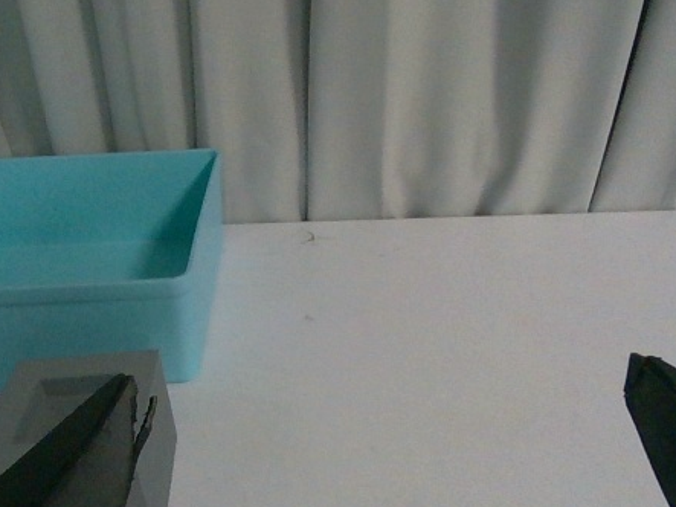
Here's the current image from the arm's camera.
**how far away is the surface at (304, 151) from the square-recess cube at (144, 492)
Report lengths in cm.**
~41.4cm

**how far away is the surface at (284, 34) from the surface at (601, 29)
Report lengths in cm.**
~30.0cm

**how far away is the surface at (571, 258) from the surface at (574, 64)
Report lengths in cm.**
~19.2cm

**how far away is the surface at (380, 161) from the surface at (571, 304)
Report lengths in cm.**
~23.7cm

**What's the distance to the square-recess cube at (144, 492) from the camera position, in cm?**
~32.4cm

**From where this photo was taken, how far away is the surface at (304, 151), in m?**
~0.656m

